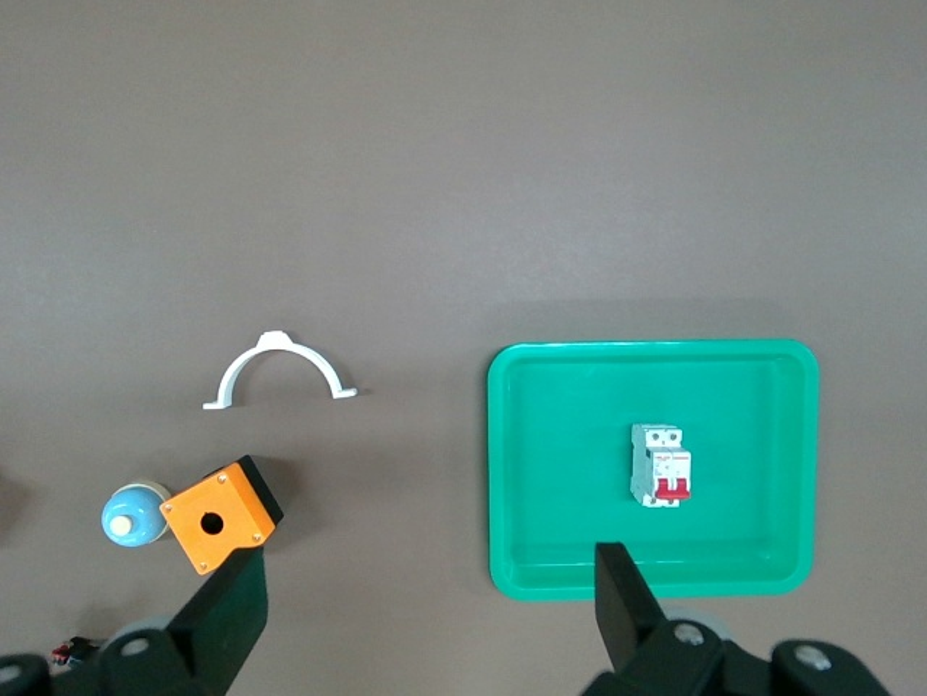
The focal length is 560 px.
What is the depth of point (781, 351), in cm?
55.7
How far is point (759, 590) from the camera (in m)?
0.575
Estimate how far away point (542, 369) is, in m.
0.578
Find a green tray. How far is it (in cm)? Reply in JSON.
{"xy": [565, 405], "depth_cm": 58.2}
